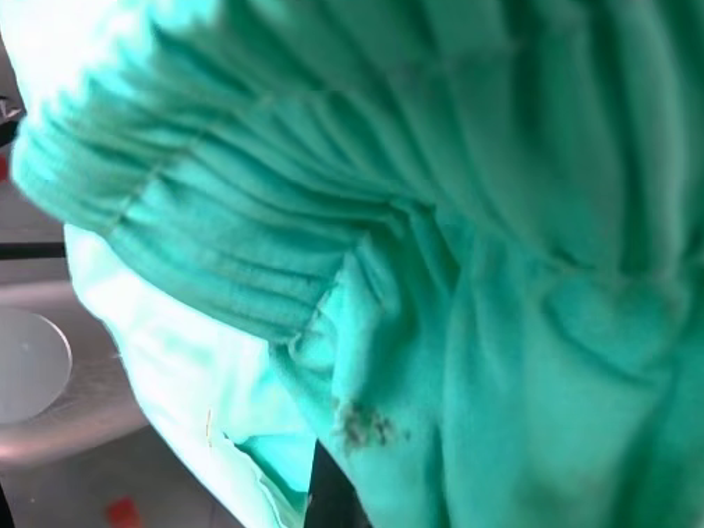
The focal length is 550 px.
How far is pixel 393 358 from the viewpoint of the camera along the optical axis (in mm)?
65

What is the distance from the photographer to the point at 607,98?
0.058 m

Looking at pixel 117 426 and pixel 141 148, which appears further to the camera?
pixel 117 426

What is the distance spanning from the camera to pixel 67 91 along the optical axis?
6.7cm

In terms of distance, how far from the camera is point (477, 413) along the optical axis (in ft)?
0.200

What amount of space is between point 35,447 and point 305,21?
1.012 feet

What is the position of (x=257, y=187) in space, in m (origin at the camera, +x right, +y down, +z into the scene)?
(-0.012, -0.009, 0.068)

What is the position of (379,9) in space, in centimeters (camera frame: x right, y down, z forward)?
(0.3, -2.7, 5.8)

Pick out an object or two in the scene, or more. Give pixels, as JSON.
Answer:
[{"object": "gathered waistband", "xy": [399, 177]}]

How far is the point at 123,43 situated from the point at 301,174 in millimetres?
25

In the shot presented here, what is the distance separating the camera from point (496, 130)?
0.061 metres

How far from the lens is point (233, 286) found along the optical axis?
7.4 cm

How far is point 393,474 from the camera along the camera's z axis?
6.3cm

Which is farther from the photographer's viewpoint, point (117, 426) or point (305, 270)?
point (117, 426)

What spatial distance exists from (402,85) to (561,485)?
4.8 centimetres

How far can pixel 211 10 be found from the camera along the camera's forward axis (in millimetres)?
61
